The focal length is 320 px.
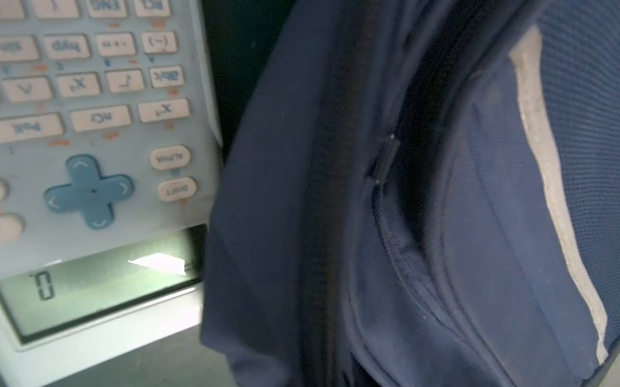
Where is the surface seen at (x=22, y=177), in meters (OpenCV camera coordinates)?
(-0.078, -0.004, 0.092)

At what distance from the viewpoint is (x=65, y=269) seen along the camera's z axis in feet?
0.345

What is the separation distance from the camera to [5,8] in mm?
83

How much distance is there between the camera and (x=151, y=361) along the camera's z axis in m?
0.140

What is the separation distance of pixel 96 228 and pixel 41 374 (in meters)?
0.057

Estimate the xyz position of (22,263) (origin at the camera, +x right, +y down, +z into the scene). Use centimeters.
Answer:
(-8.4, 1.9, 9.8)

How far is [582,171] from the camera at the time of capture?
12.9cm

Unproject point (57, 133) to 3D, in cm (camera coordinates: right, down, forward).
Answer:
(-6.9, -1.5, 9.3)

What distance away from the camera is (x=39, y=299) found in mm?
106

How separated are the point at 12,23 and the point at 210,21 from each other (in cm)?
5.0

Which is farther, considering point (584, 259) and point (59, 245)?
point (584, 259)

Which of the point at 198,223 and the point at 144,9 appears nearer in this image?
the point at 144,9

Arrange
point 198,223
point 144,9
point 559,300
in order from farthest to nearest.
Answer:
1. point 559,300
2. point 198,223
3. point 144,9

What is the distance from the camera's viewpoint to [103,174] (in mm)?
99

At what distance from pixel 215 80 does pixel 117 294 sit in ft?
0.254

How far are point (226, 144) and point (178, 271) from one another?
47mm

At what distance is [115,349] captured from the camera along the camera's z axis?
0.402ft

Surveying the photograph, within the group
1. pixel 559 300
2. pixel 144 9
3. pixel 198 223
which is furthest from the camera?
pixel 559 300

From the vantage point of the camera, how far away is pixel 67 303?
110 millimetres

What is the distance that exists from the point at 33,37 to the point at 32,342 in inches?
3.49

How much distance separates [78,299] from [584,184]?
19.9cm

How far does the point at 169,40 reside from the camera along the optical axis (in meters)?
0.098
